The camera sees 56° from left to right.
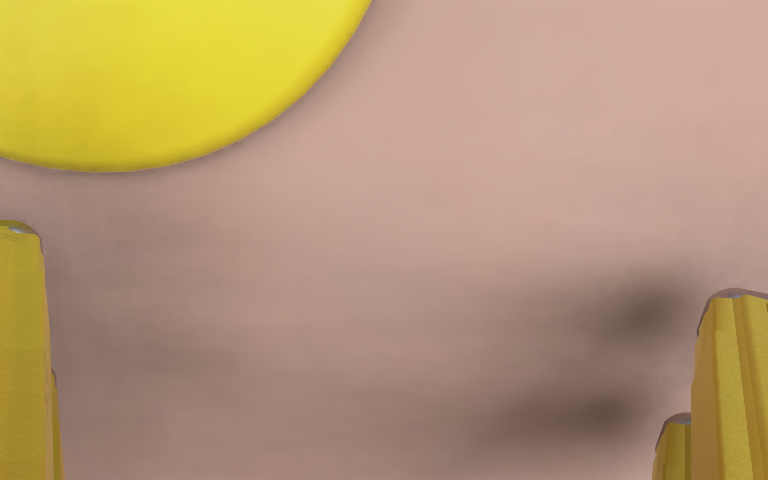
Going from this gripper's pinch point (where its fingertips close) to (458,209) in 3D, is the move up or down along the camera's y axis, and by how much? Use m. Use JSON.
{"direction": "up", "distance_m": 0.028}

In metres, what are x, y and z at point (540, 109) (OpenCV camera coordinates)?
(0.030, -0.025, 0.138)

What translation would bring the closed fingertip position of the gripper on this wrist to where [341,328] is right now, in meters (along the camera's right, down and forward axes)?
(-0.007, -0.002, 0.013)

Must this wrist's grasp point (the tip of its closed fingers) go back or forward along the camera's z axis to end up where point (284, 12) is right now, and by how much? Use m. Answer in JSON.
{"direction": "back", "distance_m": 0.023}

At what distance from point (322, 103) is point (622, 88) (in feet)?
0.186

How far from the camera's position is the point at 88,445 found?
6.76 inches

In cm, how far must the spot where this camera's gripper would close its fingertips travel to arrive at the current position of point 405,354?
1.8

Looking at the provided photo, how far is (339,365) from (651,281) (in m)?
0.070

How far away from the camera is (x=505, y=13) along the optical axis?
0.130 metres

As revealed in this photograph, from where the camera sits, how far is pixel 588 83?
5.35 inches

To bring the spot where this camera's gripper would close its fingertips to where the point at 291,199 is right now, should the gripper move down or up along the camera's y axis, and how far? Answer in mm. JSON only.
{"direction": "up", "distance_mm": 30}

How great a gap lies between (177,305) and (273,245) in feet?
0.084

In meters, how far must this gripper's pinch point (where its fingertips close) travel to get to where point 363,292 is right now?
0.014

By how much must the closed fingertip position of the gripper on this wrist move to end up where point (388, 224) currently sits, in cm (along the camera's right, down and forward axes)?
(0.3, -2.5, 0.3)

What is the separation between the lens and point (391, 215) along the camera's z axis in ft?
0.483

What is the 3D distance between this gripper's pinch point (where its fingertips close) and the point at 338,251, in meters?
0.021

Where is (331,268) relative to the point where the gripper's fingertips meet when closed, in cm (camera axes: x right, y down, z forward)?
(-0.9, -1.6, 0.7)

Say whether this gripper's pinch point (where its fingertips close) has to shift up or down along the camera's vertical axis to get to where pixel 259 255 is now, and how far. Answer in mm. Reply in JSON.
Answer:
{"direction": "up", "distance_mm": 19}

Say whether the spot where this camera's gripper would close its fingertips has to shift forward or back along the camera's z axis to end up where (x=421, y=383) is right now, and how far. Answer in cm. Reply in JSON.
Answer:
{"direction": "forward", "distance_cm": 2.0}

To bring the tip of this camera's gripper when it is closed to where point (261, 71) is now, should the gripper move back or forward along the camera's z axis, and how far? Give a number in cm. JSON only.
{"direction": "back", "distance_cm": 1.9}
